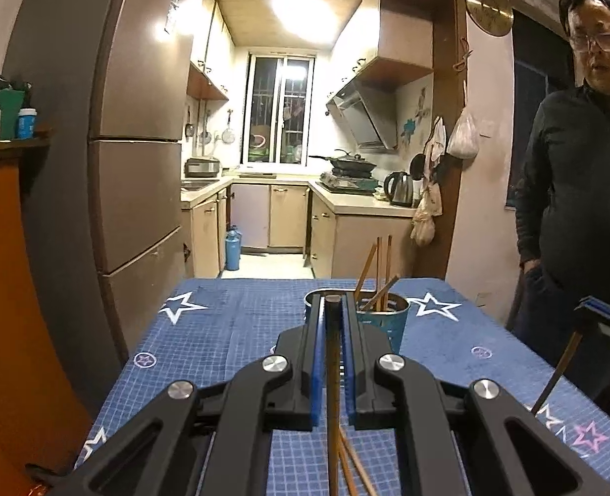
Query: Compare the depth of the fridge at (125, 127) and pixel (265, 146). Which is farther?
Result: pixel (265, 146)
Query: Which one is deeper in the image, the blue star tablecloth at (232, 330) or the teal metal holder at (384, 315)?
Result: the blue star tablecloth
Query: need distance the fridge at (125, 127) to the blue star tablecloth at (232, 330)
Round it.
Result: 0.61 m
Query: Is pixel (506, 44) further back in the scene than pixel (140, 393)? Answer yes or no.
Result: yes
Query: At what distance from the camera does pixel (165, 304) appear? Round it.
Result: 0.66 m
